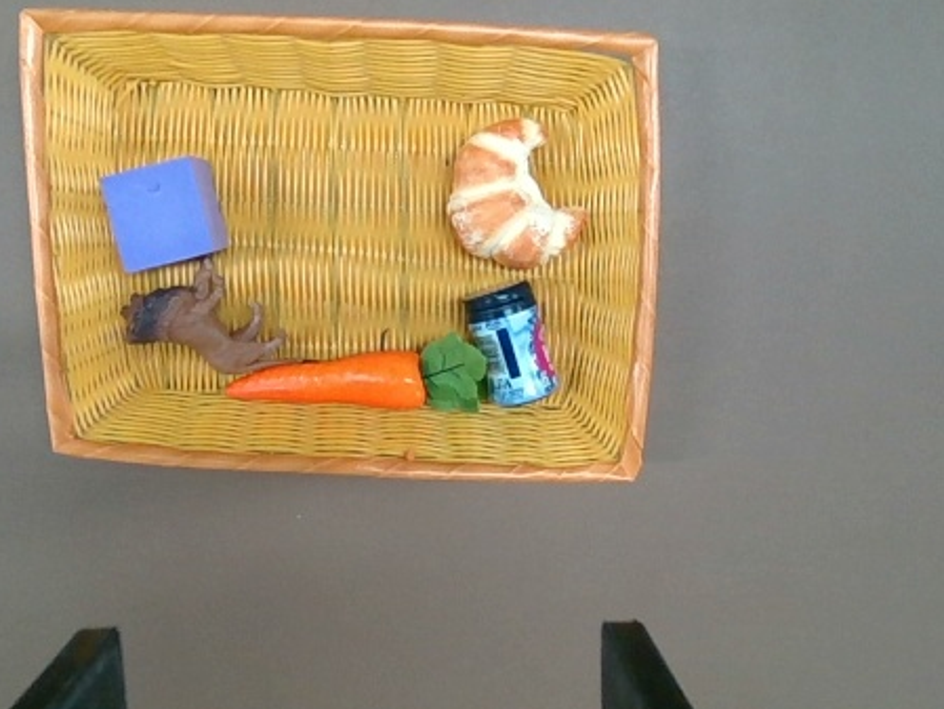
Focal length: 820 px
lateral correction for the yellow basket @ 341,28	Left
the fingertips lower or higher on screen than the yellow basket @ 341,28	Lower
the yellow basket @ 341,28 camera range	49.1 cm
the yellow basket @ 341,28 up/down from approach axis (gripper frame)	20.9 cm up
